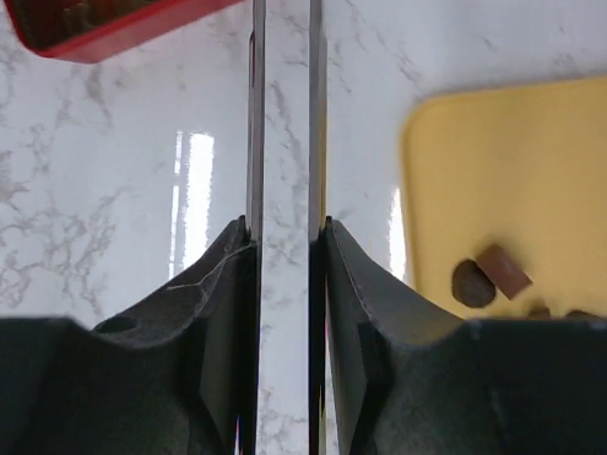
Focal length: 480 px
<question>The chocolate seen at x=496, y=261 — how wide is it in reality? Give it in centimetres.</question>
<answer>2.1 cm or so.</answer>
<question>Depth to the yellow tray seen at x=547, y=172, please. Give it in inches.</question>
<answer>It's roughly 13.3 in from the lens.</answer>
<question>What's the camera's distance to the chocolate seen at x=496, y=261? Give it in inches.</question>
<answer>13.1 in or so.</answer>
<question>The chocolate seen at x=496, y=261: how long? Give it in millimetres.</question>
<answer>Around 37 mm, longest side.</answer>
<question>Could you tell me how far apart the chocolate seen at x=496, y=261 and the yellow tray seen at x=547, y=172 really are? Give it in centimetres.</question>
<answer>roughly 7.4 cm</answer>
